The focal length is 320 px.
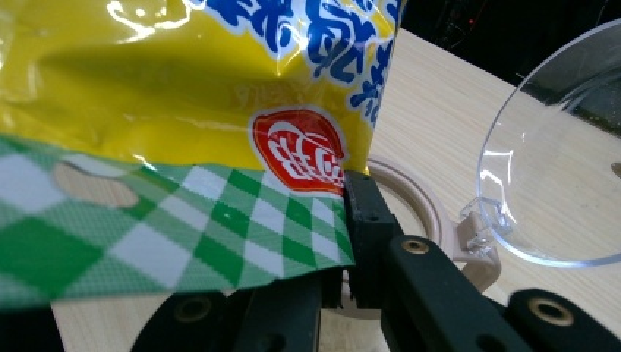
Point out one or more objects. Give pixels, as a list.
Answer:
- beige ring (410, 198)

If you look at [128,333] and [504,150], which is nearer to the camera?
[504,150]

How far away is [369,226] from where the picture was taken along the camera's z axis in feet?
0.246

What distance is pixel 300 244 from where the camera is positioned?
0.068 meters

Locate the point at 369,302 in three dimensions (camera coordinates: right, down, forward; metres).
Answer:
(0.014, 0.030, 0.074)

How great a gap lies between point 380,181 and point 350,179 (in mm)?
69

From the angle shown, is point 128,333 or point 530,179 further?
point 128,333

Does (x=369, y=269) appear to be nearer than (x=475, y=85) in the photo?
Yes

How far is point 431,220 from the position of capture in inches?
5.57

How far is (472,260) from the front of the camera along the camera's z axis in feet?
0.441

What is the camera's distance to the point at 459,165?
32.7cm

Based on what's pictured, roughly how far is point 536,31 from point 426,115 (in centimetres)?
157.7

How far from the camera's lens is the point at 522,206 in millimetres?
128

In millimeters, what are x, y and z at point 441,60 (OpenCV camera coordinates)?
(214, -187, 517)

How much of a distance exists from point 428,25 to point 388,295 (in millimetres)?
1821

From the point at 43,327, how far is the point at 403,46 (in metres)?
0.561

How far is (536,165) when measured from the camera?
0.132 meters

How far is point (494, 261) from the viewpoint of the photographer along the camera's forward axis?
0.136 meters
